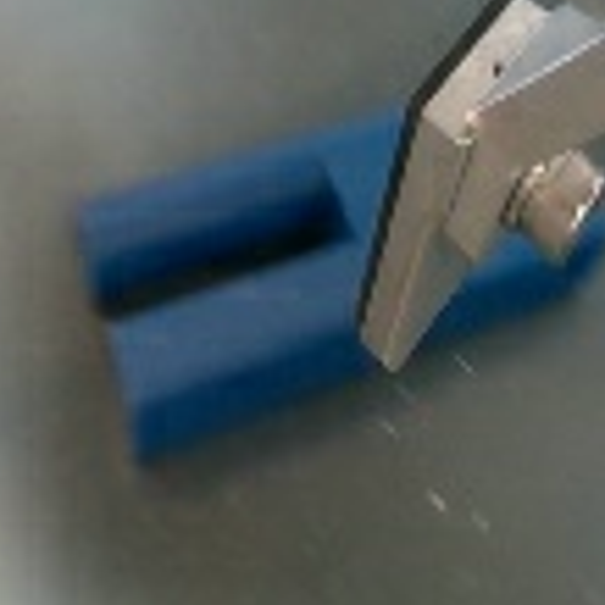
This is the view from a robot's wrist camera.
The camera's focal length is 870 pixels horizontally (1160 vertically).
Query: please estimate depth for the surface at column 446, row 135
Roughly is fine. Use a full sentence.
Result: The distance from the camera to the surface at column 446, row 135 comes out to 4 inches.
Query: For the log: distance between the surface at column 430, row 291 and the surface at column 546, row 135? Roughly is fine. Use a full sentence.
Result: The distance from the surface at column 430, row 291 to the surface at column 546, row 135 is 1 inch.
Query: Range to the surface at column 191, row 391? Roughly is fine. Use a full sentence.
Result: The surface at column 191, row 391 sits 6 inches from the camera.
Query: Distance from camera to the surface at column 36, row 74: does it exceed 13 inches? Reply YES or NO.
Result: NO
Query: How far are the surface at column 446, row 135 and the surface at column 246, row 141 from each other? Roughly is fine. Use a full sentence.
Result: Measured in 3D, the distance from the surface at column 446, row 135 to the surface at column 246, row 141 is 4 inches.
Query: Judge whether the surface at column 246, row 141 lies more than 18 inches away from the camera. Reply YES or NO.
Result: NO
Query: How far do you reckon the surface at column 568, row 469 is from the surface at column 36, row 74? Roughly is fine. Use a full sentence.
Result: The straight-line distance between the surface at column 568, row 469 and the surface at column 36, row 74 is 5 inches.
